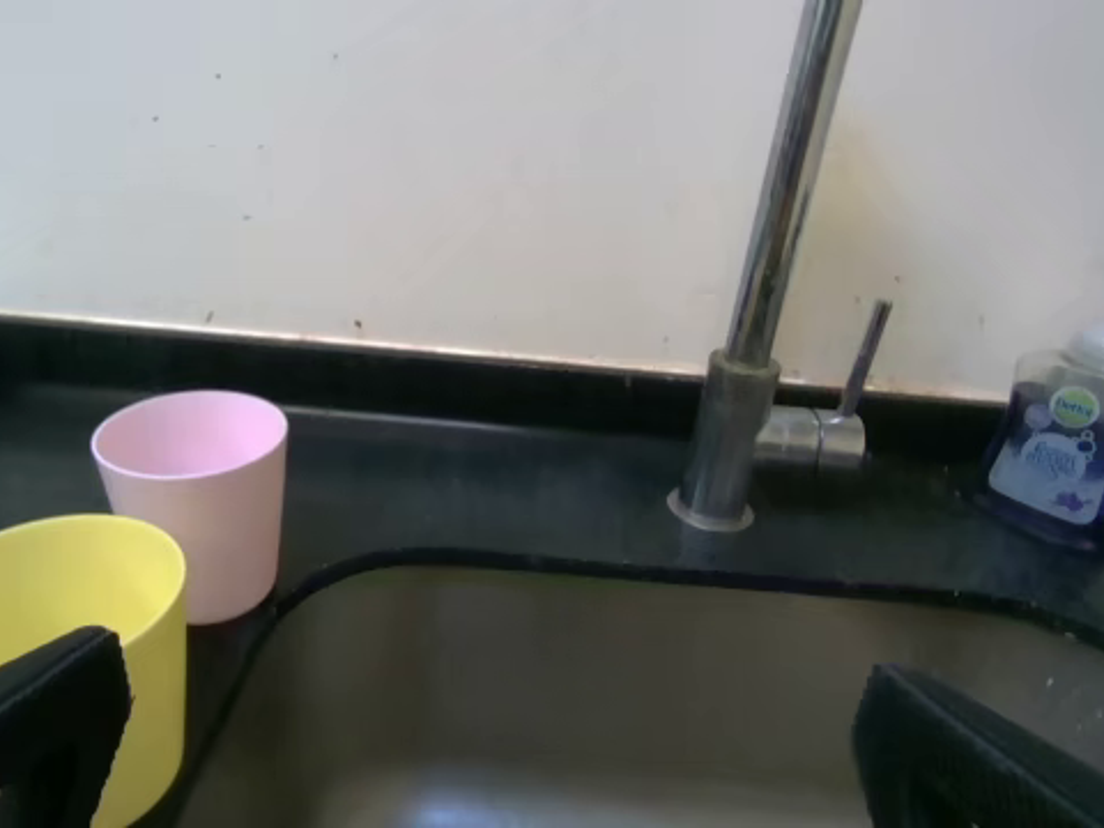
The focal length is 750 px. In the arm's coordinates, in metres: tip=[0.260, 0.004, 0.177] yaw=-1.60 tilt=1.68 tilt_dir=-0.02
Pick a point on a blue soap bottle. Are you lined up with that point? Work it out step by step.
Blue soap bottle: pixel (1070, 449)
Where the gripper would land if lowered straight down: below the picture
Error right in the picture ≈ 0.285 m
Error up in the picture ≈ 0.282 m
Picture right, in the arm's axes = (cos(yaw), sin(yaw)) = (cos(-1.60), sin(-1.60)) = (-0.029, -1.000)
Picture up, in the arm's axes = (-sin(yaw), cos(yaw)) = (1.000, -0.029)
Move = error right · picture right + error up · picture up = 0.285 · (-0.029, -1.000) + 0.282 · (1.000, -0.029) = (0.274, -0.293) m
Target = tip + move = (0.260, 0.004) + (0.274, -0.293) = (0.534, -0.289) m
Length of the move = √(0.274² + (-0.293)²) = 0.401 m
Lined up (within 0.02 m)? 0.401 ≥ 0.02, so no
